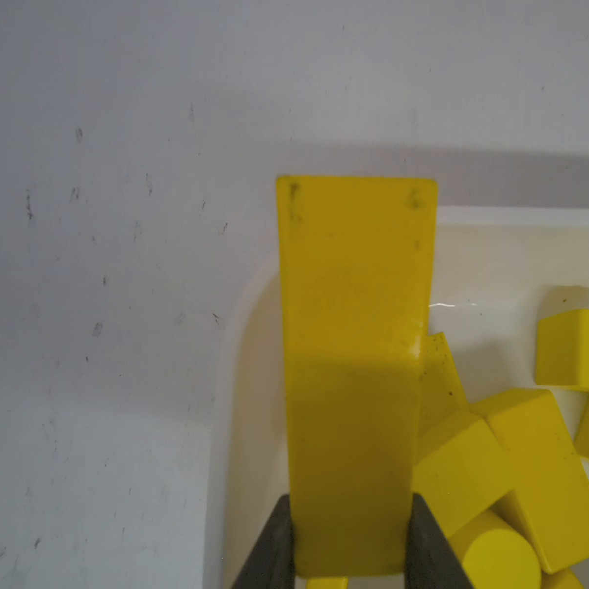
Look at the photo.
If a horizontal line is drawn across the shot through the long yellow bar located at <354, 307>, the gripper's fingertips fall below it.
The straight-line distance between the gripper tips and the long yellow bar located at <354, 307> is 5.8 centimetres.
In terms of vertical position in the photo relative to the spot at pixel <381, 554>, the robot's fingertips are further up.
